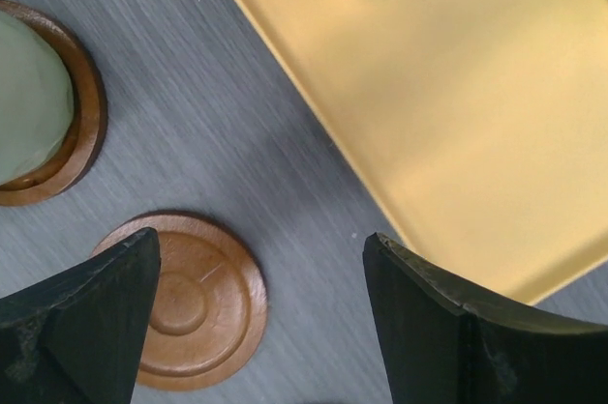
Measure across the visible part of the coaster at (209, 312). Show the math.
True size: about 10.7 cm
Edges: (160, 213), (217, 383)
Apparent size = sqrt((217 - 160)^2 + (383 - 213)^2) = 179 px
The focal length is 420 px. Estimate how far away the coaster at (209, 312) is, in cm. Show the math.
Distance from the camera = focal length * true size / apparent size = 420 * 10.7 / 179 = 25.1 cm
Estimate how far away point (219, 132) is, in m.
0.23
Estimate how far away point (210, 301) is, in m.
0.24
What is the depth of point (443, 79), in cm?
22.1
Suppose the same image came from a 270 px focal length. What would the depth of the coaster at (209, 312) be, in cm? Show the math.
Distance from the camera = focal length * true size / apparent size = 270 * 10.7 / 179 = 16.1 cm
